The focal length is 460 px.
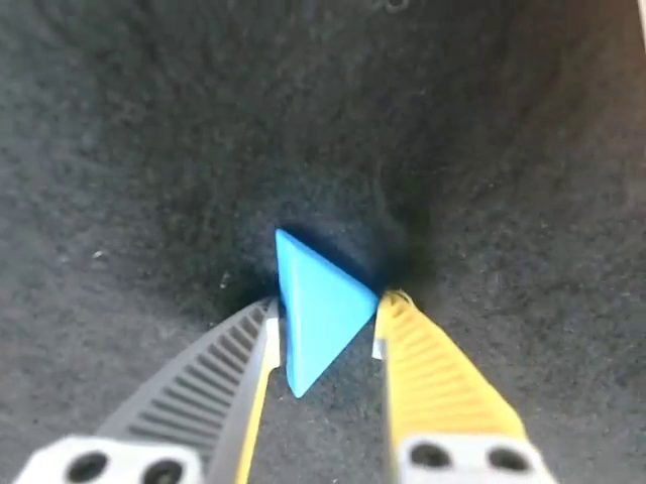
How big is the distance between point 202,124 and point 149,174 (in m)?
0.014

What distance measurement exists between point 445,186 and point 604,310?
6.9 centimetres

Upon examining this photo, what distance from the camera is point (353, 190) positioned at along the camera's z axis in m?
0.097

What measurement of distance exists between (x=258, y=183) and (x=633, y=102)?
0.081 m

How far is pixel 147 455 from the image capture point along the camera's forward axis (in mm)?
72

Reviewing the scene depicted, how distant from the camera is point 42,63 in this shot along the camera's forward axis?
74 millimetres

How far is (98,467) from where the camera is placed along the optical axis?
7.2 centimetres

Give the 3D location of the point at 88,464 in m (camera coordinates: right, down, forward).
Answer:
(-0.035, 0.035, 0.072)

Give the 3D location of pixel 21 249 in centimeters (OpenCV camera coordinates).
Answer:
(-5.6, 0.3, 8.9)

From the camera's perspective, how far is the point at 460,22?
8.3 cm

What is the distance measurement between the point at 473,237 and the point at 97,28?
0.087m

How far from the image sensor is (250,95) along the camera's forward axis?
0.083 metres

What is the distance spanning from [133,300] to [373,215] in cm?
5.6

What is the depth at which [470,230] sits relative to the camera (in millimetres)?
108

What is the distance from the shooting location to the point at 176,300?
10.2cm

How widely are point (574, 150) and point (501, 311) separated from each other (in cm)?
4.5

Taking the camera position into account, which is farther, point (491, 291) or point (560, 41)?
point (491, 291)

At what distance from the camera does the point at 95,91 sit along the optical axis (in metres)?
0.078

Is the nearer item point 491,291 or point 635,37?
point 635,37

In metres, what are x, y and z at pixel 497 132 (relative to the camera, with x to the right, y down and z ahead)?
(0.039, -0.022, 0.096)
